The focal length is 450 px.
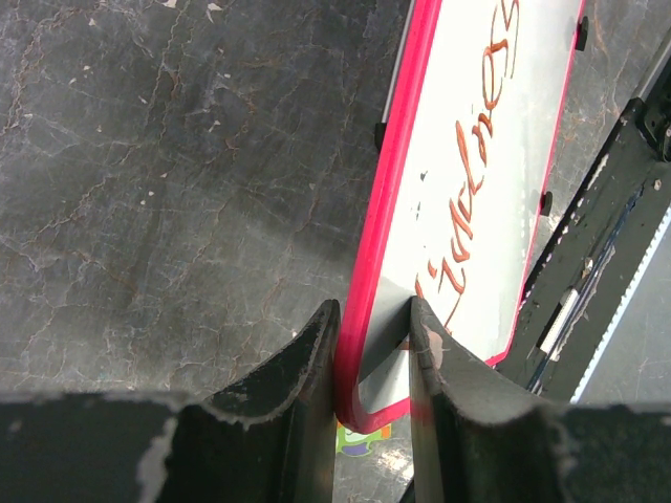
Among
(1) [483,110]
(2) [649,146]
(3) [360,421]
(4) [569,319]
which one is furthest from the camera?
(2) [649,146]

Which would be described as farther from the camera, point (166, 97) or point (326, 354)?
point (166, 97)

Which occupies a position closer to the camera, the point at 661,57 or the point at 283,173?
the point at 283,173

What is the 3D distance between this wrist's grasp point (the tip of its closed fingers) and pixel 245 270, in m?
0.180

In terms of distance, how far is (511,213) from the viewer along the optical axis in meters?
0.268

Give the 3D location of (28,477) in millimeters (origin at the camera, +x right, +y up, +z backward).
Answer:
(-21, -15, -33)

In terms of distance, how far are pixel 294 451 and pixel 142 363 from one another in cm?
26.2

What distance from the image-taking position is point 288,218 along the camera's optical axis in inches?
12.66

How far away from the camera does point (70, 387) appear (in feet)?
0.927

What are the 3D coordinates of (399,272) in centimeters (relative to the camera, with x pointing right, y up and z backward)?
(1.9, -0.6, -12.9)

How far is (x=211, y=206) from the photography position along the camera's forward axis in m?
0.303

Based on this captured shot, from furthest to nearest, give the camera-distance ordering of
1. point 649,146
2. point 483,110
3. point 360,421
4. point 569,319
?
point 649,146 → point 569,319 → point 483,110 → point 360,421

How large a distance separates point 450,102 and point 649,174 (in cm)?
43.5

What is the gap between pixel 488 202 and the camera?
209mm

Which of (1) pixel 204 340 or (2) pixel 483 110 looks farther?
(1) pixel 204 340

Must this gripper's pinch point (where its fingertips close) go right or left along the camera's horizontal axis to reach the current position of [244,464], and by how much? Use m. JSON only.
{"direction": "left", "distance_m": 0.023}

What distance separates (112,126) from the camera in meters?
0.281

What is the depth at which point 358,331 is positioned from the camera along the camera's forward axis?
116 mm

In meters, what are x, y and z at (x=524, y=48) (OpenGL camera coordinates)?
(0.093, 0.100, -0.215)

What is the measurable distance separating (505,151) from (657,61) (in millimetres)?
370

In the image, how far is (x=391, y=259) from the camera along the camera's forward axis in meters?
0.122

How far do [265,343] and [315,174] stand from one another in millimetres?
124

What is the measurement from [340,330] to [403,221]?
34 mm

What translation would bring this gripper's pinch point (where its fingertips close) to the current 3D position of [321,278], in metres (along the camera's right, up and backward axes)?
(-0.022, 0.000, -0.184)

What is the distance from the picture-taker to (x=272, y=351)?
1.064ft

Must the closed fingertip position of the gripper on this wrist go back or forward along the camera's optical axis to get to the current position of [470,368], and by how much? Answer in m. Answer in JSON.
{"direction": "back", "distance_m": 0.061}

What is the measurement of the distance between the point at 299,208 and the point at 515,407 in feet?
0.881
